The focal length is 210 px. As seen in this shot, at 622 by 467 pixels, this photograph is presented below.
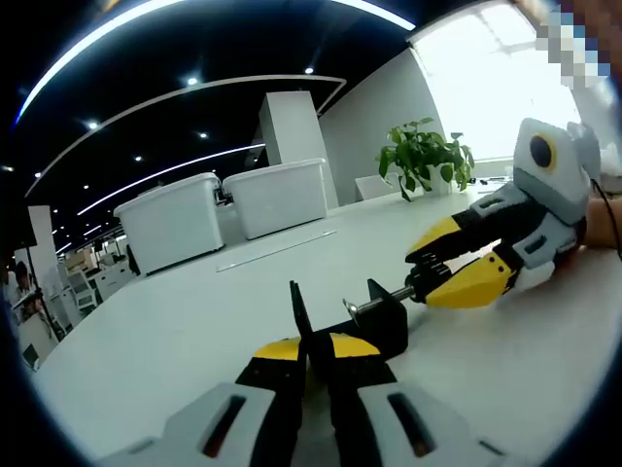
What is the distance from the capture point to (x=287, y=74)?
7.589 feet

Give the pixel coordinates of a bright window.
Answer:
[486, 79]

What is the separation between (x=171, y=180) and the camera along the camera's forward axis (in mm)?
3848

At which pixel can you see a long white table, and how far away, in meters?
(194,321), 0.201 meters

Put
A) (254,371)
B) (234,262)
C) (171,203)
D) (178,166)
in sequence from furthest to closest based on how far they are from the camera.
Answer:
(178,166), (171,203), (234,262), (254,371)

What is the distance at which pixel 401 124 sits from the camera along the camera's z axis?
233.4cm

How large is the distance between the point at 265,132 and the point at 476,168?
9.769ft

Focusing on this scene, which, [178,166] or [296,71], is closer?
[296,71]

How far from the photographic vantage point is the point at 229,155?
4.442 m

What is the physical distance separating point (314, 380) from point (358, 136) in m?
3.683

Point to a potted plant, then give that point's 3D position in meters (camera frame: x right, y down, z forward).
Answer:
[423, 156], at (0.393, -0.301, 0.645)

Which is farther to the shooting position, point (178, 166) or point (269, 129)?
point (178, 166)

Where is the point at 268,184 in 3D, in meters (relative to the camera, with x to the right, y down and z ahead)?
(-0.175, -0.191, 0.710)

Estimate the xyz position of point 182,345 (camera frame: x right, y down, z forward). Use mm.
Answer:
(-136, 109, 151)

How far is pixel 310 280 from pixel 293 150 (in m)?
2.801

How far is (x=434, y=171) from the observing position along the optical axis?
66.5cm

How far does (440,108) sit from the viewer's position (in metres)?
1.729

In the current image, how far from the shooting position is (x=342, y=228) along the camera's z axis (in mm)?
537

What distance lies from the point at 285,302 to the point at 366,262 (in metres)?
0.122

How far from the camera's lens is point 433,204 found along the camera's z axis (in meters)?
0.545
